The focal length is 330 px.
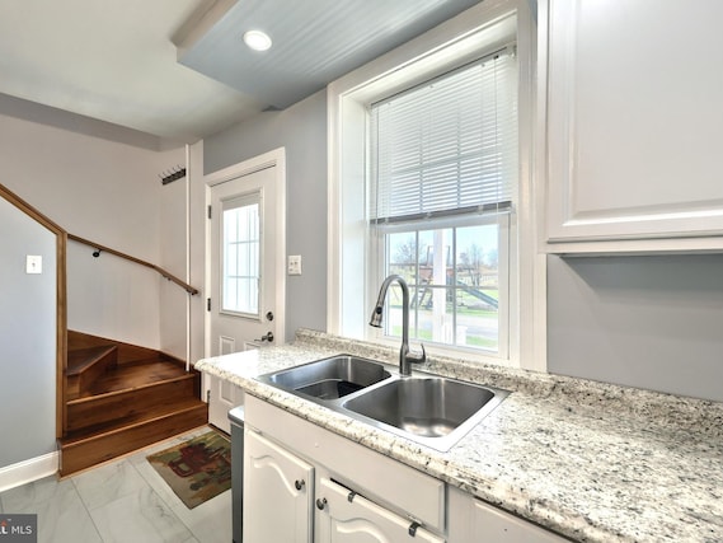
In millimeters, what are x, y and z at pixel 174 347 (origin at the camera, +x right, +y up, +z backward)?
(-1842, -750, -3178)

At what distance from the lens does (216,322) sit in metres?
2.66

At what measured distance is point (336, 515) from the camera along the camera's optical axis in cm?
92

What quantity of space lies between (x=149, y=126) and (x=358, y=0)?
220 centimetres

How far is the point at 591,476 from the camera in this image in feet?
2.16

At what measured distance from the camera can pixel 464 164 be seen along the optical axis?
1459 millimetres

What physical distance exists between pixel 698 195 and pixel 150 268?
13.2ft

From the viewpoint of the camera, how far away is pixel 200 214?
2.81 m

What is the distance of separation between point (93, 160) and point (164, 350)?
1972 mm

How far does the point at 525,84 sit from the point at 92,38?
2043 mm

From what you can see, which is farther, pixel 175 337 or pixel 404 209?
pixel 175 337

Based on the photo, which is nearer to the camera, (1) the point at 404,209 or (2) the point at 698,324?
(2) the point at 698,324

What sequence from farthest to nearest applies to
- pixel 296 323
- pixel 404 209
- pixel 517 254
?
pixel 296 323
pixel 404 209
pixel 517 254

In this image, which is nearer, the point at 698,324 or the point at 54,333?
the point at 698,324

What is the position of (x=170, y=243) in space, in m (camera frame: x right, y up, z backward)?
(-1.94, 0.28, -3.27)

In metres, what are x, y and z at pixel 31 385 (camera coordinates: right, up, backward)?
(-2.00, -0.69, -1.94)

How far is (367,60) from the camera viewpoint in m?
1.61

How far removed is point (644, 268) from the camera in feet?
3.14

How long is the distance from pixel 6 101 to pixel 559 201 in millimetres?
4064

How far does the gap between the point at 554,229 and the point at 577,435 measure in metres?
0.52

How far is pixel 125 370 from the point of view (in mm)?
2942

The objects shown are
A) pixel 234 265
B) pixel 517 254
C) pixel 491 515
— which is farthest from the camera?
pixel 234 265

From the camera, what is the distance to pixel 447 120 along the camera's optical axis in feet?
4.94
